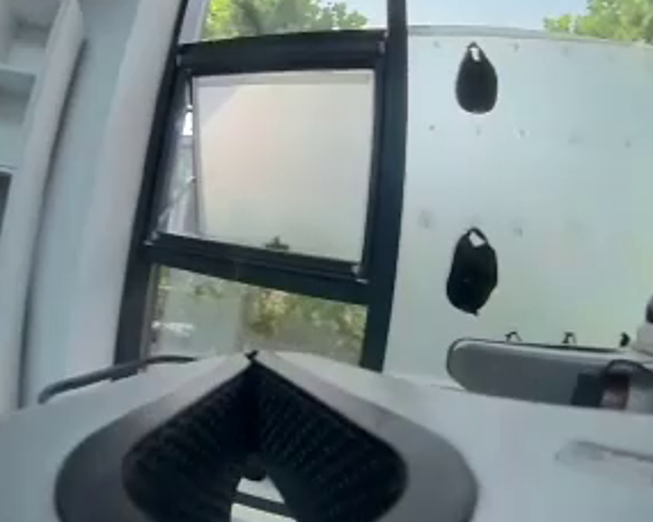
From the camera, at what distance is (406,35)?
1.04m

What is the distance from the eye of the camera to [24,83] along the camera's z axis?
769mm

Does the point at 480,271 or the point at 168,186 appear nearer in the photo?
the point at 480,271

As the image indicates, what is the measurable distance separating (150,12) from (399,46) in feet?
3.15

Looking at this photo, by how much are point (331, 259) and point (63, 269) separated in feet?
3.02

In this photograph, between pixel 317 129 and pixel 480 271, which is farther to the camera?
pixel 317 129

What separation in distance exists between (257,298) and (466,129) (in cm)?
94.9

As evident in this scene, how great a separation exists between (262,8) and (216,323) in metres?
1.36

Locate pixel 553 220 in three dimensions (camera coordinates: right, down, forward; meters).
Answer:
(0.731, -0.101, 1.067)

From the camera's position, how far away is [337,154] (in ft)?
4.05

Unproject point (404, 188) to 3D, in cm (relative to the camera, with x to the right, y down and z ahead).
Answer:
(26.1, -23.2, 114.6)

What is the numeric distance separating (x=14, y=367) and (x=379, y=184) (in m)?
1.44

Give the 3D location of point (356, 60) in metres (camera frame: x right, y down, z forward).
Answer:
(0.131, -0.691, 1.099)

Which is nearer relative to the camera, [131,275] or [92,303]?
[92,303]

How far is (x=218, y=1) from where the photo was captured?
1244 mm

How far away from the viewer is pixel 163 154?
1.22m

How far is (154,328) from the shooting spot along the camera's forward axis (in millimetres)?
1375

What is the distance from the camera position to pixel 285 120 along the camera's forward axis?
1.26 m

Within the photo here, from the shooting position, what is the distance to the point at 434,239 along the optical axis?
44.67 inches

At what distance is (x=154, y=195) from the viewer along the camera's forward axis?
3.988 feet

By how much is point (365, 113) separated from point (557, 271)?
32.90 inches
